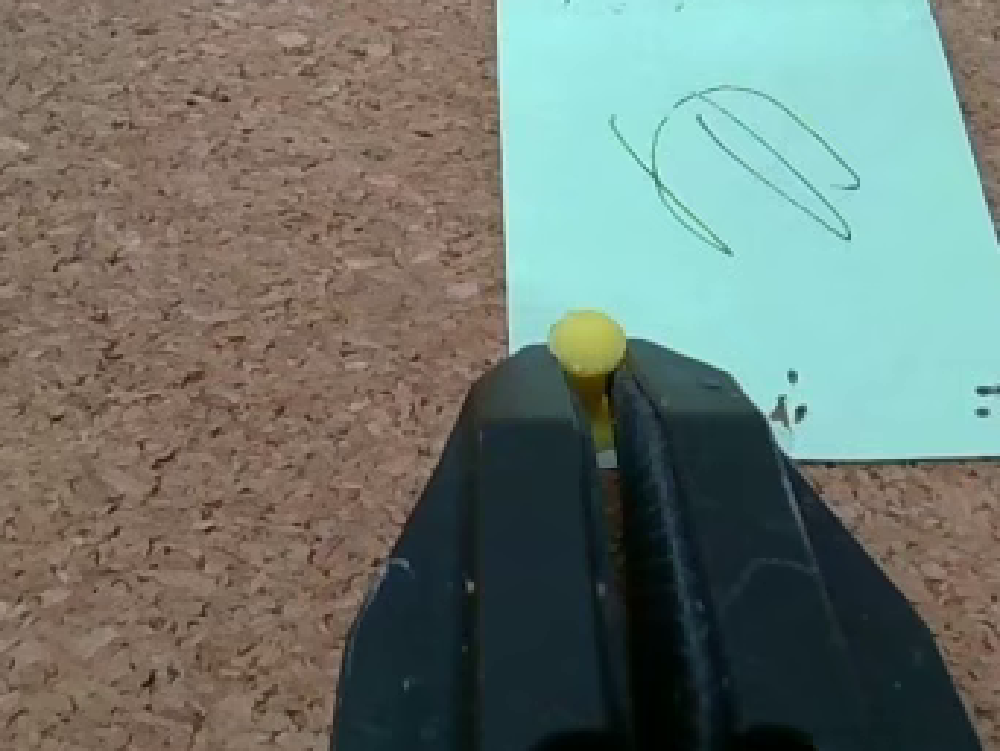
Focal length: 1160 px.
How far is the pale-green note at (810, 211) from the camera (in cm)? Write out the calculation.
Physical size ≈ 5.2 cm
Opposite edges: (502, 256), (982, 187)
Size in pixels = √((982 - 502)² + (256 - 187)²) = 485 px
Depth = focal length · physical size / size in pixels = 1160 · 5.2 / 485 = 12.4 cm
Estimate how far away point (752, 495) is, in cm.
7.4
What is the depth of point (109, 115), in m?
0.133
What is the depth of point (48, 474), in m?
0.102
